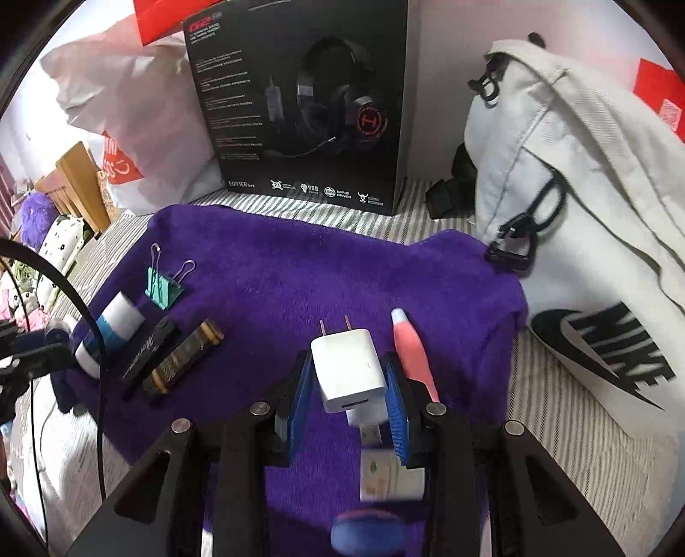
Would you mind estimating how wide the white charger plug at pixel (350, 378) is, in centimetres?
approximately 2.7 centimetres

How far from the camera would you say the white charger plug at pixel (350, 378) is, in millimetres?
approximately 103 millimetres

